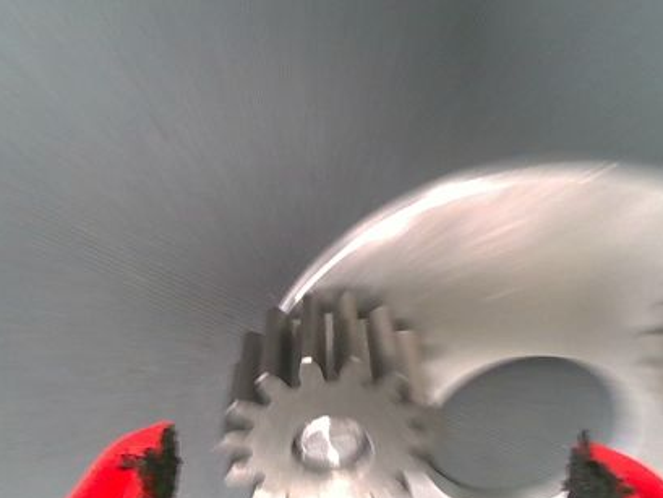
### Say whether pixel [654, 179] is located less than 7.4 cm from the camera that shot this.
no

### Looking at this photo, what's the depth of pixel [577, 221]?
13.7 cm

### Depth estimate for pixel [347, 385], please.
11.4 cm

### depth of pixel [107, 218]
14.2 cm

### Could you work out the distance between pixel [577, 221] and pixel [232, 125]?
7.6 cm

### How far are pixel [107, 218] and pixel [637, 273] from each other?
11.9 cm

